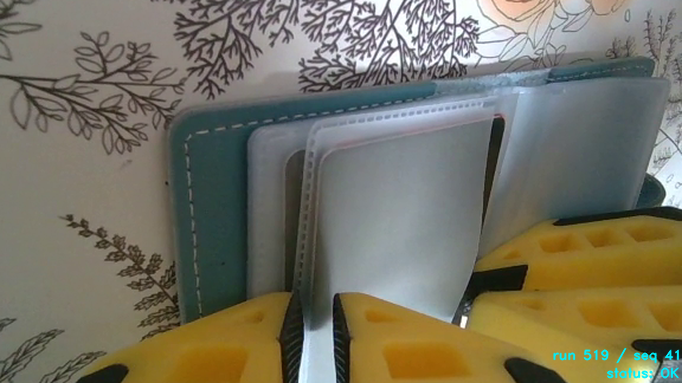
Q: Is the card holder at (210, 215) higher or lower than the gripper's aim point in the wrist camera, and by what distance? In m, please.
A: up: 0.024
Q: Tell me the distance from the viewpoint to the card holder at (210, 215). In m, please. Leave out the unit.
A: 0.083
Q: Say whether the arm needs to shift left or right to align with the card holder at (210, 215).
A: left
